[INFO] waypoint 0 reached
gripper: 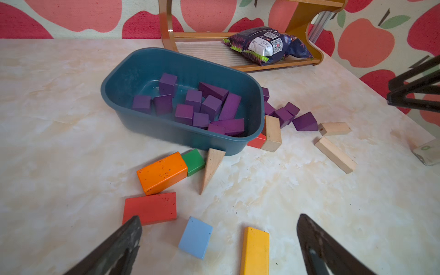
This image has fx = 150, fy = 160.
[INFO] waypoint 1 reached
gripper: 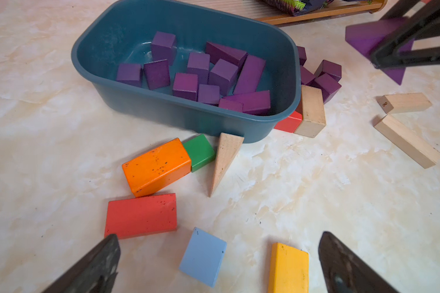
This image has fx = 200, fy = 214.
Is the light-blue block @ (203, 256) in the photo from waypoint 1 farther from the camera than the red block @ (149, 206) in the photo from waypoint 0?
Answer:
nope
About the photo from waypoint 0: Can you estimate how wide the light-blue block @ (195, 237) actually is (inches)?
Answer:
1
